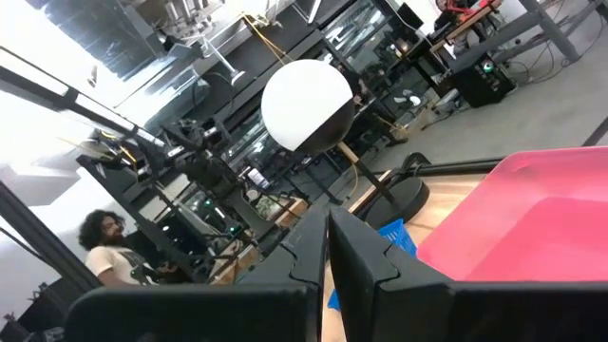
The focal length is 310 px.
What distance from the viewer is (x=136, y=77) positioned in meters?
3.498

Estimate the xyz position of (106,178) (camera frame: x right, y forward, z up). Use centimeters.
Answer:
(-142.6, 224.4, -6.2)

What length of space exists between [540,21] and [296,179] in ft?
10.945

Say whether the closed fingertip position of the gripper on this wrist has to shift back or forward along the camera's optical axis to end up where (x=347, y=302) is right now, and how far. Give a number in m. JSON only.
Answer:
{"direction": "back", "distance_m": 0.026}

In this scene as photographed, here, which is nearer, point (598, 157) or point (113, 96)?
point (598, 157)

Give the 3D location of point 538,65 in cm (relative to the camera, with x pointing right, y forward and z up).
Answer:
(235.6, 306.0, 104.4)

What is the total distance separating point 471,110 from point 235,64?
3.288 meters

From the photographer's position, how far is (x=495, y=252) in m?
0.376

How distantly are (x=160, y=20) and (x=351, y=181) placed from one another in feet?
10.819

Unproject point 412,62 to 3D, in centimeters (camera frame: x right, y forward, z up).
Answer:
(159.8, 446.4, 155.3)

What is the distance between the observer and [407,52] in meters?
4.275

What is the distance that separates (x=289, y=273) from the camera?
62mm

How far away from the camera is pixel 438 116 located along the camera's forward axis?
14.210 ft

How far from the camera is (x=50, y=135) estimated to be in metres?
3.025

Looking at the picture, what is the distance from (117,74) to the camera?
10.651ft

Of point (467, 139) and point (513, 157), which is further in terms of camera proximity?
point (467, 139)

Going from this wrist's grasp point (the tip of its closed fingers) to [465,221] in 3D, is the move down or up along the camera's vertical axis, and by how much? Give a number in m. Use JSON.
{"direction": "down", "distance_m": 0.047}

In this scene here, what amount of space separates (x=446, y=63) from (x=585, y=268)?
407.0cm

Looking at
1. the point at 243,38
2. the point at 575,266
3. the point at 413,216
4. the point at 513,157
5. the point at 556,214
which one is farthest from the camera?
the point at 243,38

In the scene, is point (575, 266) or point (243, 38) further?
point (243, 38)

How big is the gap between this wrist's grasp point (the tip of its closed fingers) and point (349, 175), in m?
5.018

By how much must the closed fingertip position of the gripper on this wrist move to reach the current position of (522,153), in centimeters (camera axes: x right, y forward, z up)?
(25.8, 26.4, 3.8)

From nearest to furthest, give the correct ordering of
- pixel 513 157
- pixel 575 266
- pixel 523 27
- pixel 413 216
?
1. pixel 575 266
2. pixel 513 157
3. pixel 413 216
4. pixel 523 27

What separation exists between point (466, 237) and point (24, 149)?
153.00 inches

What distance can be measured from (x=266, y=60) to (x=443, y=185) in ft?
14.496

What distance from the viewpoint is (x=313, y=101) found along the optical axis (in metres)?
0.603

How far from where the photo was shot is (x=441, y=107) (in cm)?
415.3
